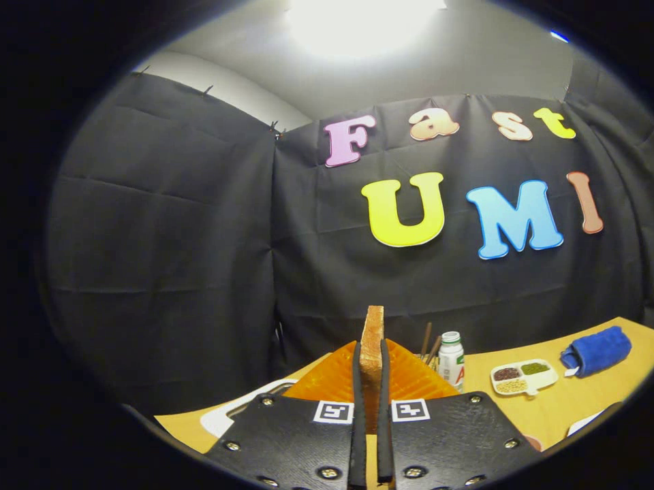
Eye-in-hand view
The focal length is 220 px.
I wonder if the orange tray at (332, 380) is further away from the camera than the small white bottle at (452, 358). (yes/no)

No

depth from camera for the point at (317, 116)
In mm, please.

1936 millimeters

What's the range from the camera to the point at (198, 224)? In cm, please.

74.9 centimeters

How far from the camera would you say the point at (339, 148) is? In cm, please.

95.6 centimeters

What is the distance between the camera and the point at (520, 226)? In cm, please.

54.5 centimeters

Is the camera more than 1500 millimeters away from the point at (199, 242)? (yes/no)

No

